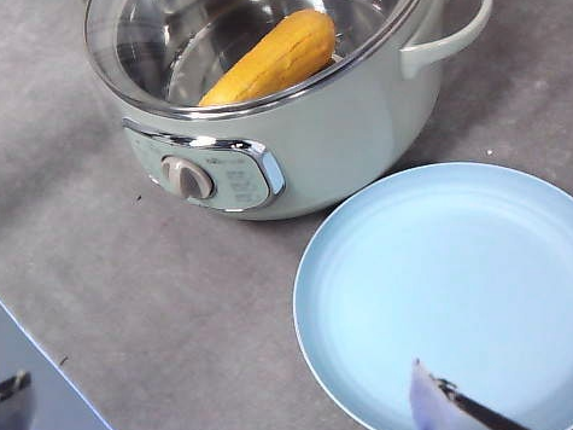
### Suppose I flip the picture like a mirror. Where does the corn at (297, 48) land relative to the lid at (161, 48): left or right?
Left.

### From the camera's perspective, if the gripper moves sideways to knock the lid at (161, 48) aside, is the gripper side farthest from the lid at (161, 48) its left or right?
Right.

